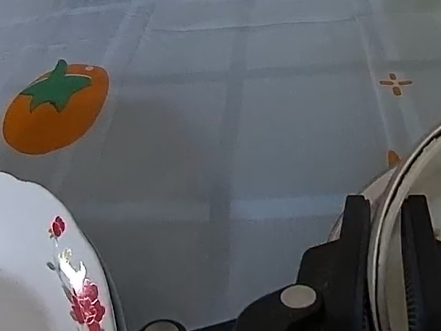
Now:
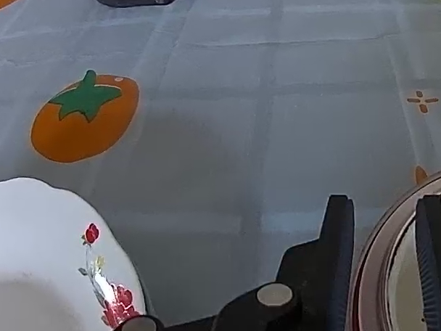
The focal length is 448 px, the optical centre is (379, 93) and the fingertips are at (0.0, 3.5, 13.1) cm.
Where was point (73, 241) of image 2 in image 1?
[40, 234]
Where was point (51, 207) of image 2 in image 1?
[20, 201]
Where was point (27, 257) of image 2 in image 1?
out of view
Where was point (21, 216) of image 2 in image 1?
out of view
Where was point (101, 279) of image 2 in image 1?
[68, 272]
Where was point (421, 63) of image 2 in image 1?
[395, 45]
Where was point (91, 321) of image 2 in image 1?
[61, 317]
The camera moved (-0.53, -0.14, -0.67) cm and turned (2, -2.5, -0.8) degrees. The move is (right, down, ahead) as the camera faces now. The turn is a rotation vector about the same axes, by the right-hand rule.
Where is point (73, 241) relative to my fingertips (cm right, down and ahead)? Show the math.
Match in image 1: (40, 234)
Lens distortion: too large to triangulate
Depth by eye ≈ 15.4 cm
Right of the camera ≈ -13.4 cm
Down from the camera ≈ 6.5 cm
From the fingertips = (right, down, depth) − fingertips = (-13.4, 6.5, 15.4) − (0.0, 3.5, 13.1) = (-13.4, 3.0, 2.3) cm
Between the fingers? no
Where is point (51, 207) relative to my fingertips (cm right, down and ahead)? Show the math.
Match in image 1: (20, 201)
Lens distortion: too large to triangulate
Depth by eye ≈ 16.0 cm
Right of the camera ≈ -15.1 cm
Down from the camera ≈ 5.3 cm
From the fingertips = (right, down, depth) − fingertips = (-15.1, 5.3, 16.0) − (0.0, 3.5, 13.1) = (-15.1, 1.8, 2.9) cm
Between the fingers? no
